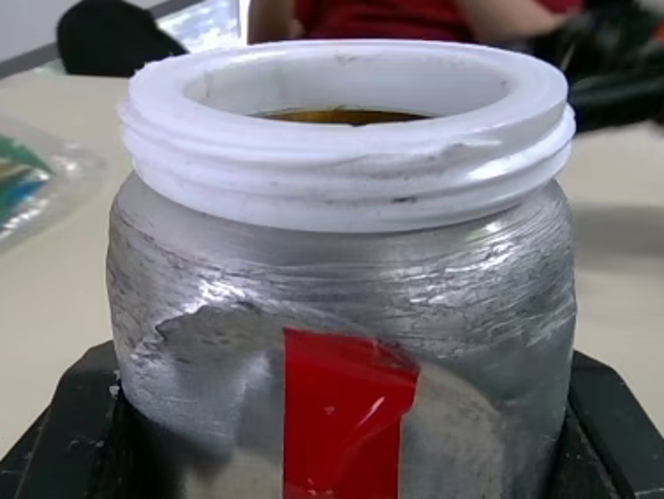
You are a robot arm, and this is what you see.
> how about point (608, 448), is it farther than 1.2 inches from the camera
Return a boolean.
true
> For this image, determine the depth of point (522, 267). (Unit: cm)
6.3 centimeters
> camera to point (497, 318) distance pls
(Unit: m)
0.062 meters
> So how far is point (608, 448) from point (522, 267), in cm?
2.1 centimeters
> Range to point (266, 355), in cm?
6.1 centimeters
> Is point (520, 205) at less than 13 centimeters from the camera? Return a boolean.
true
